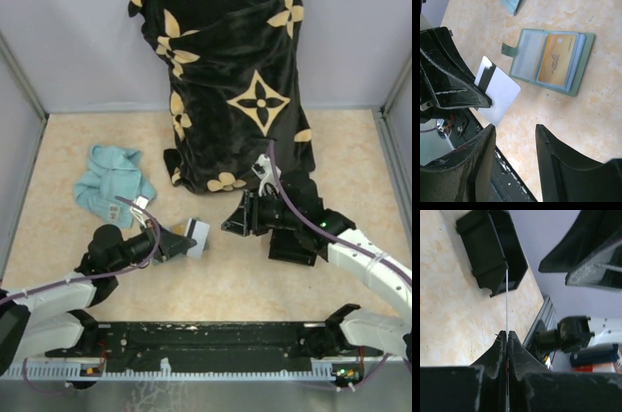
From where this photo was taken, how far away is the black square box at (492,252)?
13.2 inches.

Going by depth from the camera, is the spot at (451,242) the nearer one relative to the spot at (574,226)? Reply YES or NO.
NO

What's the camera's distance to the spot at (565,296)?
Maybe 31.8 inches.

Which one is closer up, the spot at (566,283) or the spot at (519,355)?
The spot at (519,355), by the look of it.

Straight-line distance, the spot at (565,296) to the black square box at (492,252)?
~21.0 inches

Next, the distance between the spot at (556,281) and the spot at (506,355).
It's about 28.6 inches.

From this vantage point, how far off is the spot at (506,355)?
3.7 inches.

